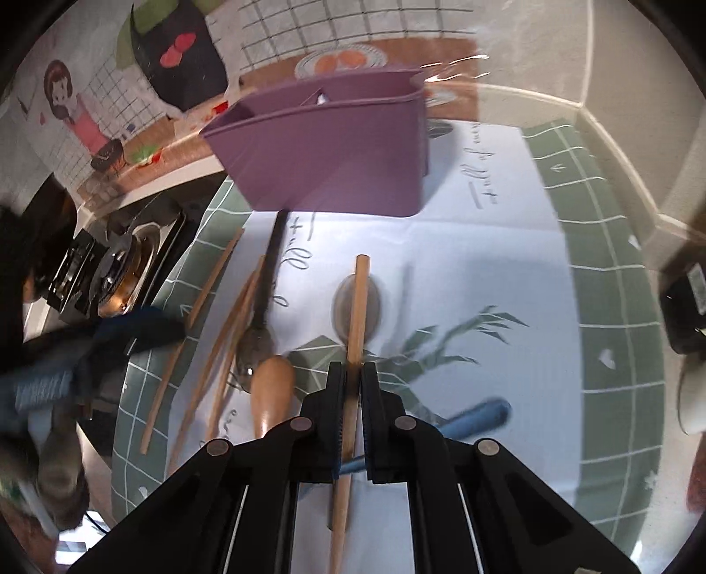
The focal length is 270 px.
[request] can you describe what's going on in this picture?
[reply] a black gripper is at a wooden stick above a green and white printed cloth on a kitchen counter, with utensils, more sticks and a purple container around it and a stove off to the left.
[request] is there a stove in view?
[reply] yes, part of a stove is visible on the left.
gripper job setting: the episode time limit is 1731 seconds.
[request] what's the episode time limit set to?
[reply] 1731 seconds
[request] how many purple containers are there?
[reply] just one
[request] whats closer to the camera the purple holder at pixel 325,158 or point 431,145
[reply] purple holder at pixel 325,158
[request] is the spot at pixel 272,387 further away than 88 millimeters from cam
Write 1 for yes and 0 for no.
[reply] 1
